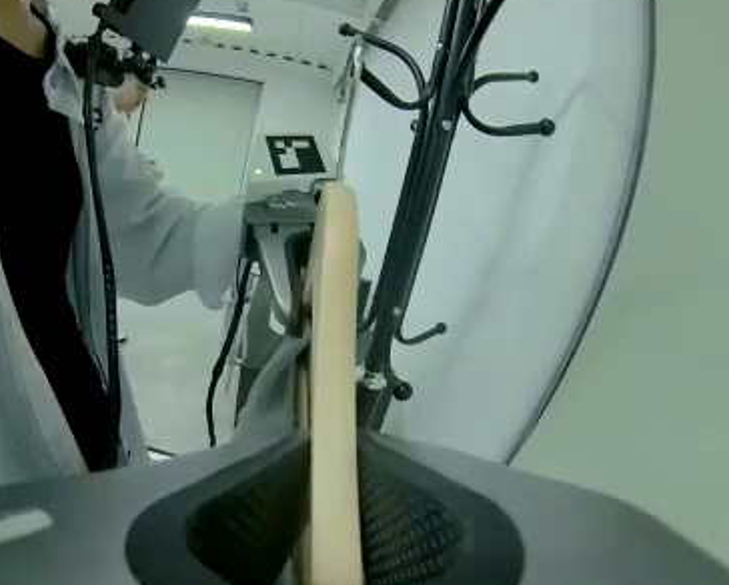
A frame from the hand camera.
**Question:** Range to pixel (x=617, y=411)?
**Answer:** Roughly 47.1 cm

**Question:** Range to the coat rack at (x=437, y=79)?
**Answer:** Roughly 32.1 cm

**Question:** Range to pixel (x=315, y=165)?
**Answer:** Roughly 28.0 cm

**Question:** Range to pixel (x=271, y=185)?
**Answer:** Roughly 26.3 cm

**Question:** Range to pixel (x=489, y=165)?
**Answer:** Roughly 71.2 cm

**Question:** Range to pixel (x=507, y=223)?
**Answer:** Roughly 66.1 cm

